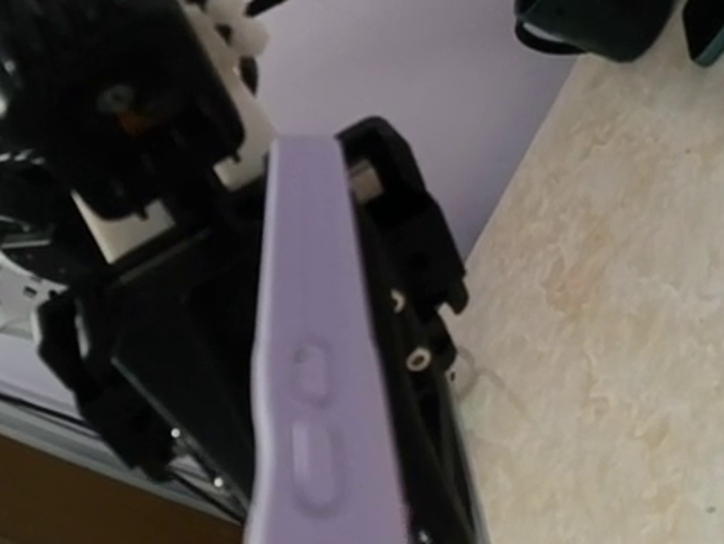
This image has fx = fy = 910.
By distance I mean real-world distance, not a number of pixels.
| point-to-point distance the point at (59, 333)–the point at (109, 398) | 1.9 cm. |
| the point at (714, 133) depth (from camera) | 47.7 cm. |
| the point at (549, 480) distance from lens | 50.4 cm. |
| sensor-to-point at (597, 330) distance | 52.1 cm. |
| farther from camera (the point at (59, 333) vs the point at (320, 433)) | The point at (59, 333). |
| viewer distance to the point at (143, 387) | 18.8 cm. |
